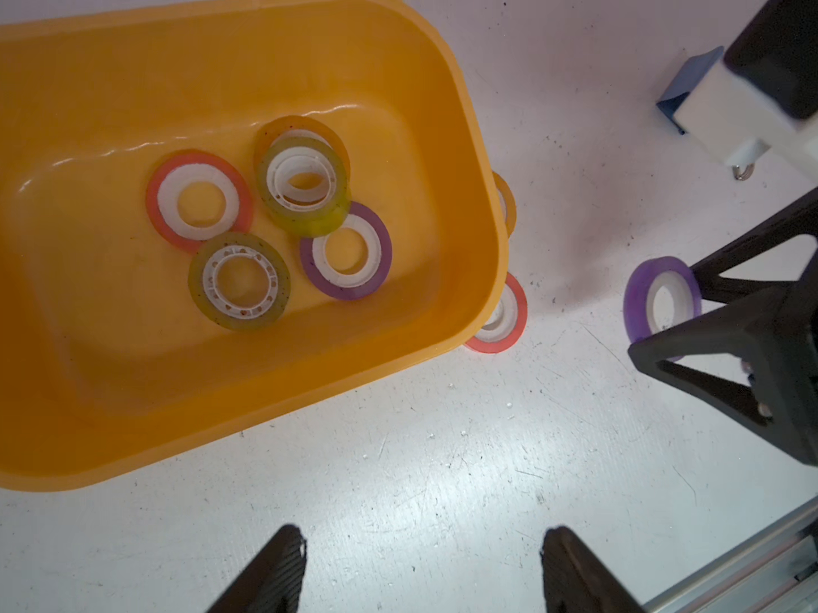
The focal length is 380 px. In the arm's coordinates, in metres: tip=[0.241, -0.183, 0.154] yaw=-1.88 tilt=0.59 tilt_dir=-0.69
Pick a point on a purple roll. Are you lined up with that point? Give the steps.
Purple roll: at (346, 286)
Where the gripper would land: (363, 438)
Gap right in the image ≈ -0.012 m
Gap up in the image ≈ 0.086 m
Image right, in the arm's axes = (cos(yaw), sin(yaw)) = (cos(-1.88), sin(-1.88)) = (-0.304, -0.953)
Image up, in the arm's axes = (-sin(yaw), cos(yaw)) = (0.953, -0.304)
Move = gap right × image right + gap up × image up = -0.012 × (-0.304, -0.953) + 0.086 × (0.953, -0.304) = (0.086, -0.015) m
New position = tip + move = (0.241, -0.183) + (0.086, -0.015) = (0.327, -0.198) m
Distance to move = √(0.086² + (-0.015)²) = 0.087 m
Lined up (within 0.02 m)? 0.087 ≥ 0.02, so no
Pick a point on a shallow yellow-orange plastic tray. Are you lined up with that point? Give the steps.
Shallow yellow-orange plastic tray: at (59, 366)
Where the gripper would land: (363, 438)
Gap right in the image ≈ -0.157 m
Gap up in the image ≈ 0.042 m
Image right, in the arm's axes = (cos(yaw), sin(yaw)) = (cos(-1.88), sin(-1.88)) = (-0.304, -0.953)
Image up, in the arm's axes = (-sin(yaw), cos(yaw)) = (0.953, -0.304)
Move = gap right × image right + gap up × image up = -0.157 × (-0.304, -0.953) + 0.042 × (0.953, -0.304) = (0.088, 0.137) m
New position = tip + move = (0.241, -0.183) + (0.088, 0.137) = (0.329, -0.046) m
Distance to move = √(0.088² + 0.137²) = 0.163 m
Lined up (within 0.02 m)? 0.163 ≥ 0.02, so no
